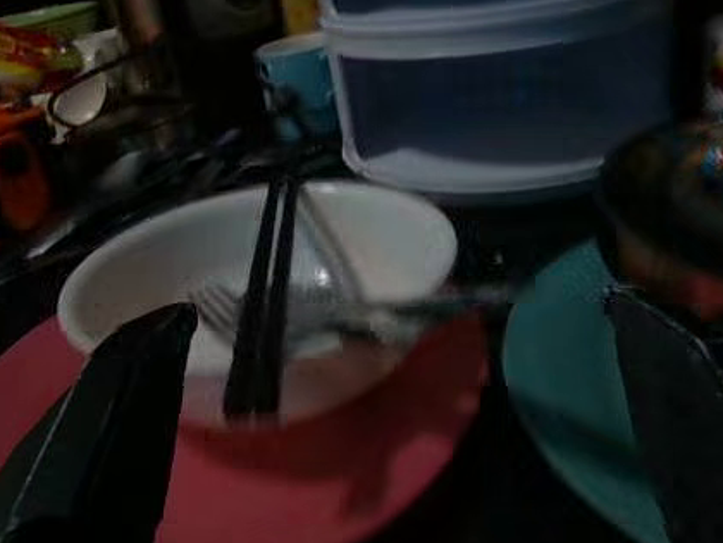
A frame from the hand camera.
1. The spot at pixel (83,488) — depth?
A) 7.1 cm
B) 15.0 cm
A
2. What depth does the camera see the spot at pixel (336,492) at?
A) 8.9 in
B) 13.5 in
A
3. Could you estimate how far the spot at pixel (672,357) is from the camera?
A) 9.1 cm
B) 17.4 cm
A
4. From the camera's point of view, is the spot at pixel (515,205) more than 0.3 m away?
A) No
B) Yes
B
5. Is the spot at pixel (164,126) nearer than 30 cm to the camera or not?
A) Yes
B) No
B
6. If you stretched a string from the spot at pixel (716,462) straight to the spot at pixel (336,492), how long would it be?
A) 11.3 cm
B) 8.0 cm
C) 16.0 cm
C
